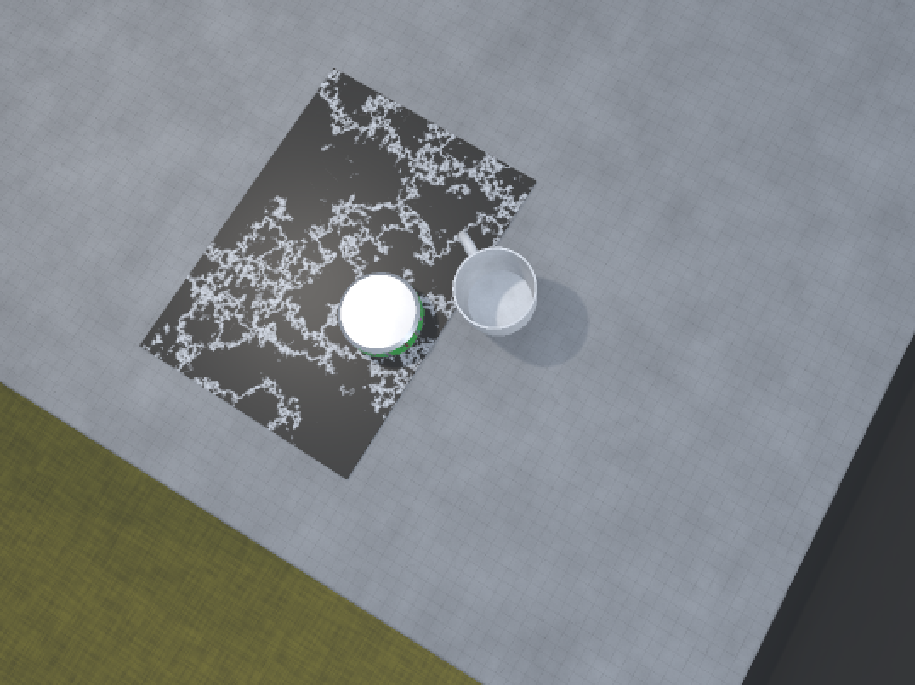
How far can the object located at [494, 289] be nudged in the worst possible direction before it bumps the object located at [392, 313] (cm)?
4.1 centimetres.

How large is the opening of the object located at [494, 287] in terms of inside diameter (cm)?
7.9 centimetres.

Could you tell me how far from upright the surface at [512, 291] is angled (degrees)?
90°.

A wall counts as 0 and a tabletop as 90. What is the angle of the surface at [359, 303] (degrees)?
90°.

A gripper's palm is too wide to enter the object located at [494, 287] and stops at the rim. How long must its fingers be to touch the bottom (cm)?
6.3 centimetres.

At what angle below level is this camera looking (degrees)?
77°.

